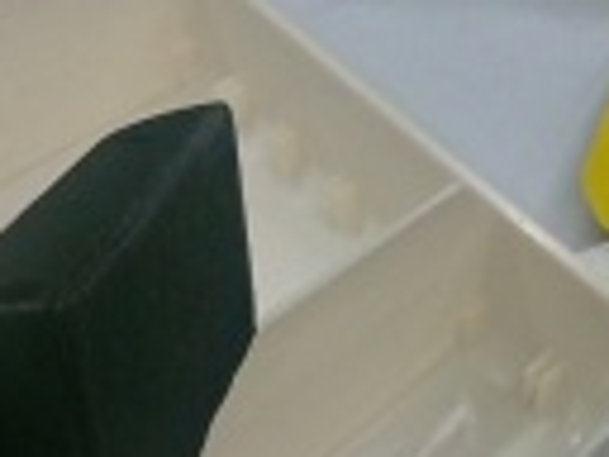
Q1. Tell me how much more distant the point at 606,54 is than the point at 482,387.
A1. about 6.9 cm

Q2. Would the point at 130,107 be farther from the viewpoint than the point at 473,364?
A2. yes

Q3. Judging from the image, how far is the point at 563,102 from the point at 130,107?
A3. about 12.8 cm

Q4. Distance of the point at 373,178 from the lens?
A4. about 26.2 cm

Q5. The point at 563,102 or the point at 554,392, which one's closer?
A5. the point at 554,392

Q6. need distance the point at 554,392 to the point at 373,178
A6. about 7.0 cm

